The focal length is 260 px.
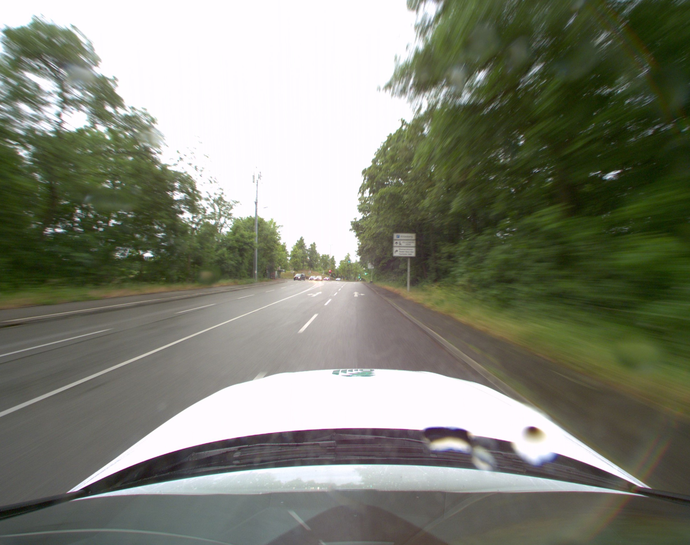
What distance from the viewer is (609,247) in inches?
171

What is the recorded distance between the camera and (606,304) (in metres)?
4.78

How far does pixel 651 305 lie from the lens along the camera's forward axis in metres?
3.83

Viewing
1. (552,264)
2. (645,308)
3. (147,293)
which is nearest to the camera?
(645,308)

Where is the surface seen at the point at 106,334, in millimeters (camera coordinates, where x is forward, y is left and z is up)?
(6736, 6347, -1632)

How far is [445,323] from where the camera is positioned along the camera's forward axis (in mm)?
7086

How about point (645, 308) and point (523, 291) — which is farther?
point (523, 291)

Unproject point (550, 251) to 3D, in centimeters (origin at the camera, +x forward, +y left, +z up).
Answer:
(557, -433, 42)

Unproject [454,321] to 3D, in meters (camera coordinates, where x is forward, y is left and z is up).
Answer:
(7.36, -2.98, -1.41)

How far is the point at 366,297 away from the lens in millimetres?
16495

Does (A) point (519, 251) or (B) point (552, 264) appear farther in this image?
(A) point (519, 251)

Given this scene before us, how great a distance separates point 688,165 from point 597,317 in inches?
115

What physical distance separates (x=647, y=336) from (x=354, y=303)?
398 inches

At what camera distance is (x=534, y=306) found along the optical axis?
19.1 ft

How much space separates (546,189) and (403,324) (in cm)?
479

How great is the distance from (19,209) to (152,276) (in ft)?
34.2

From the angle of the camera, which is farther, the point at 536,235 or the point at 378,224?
the point at 378,224

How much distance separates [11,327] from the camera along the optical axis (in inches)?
304

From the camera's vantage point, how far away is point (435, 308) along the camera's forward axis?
32.2ft

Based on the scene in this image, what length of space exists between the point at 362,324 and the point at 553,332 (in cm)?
454

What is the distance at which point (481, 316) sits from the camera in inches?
271

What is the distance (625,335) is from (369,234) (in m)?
14.7

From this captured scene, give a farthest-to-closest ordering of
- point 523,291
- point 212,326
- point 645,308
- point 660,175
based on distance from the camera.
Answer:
1. point 212,326
2. point 523,291
3. point 660,175
4. point 645,308
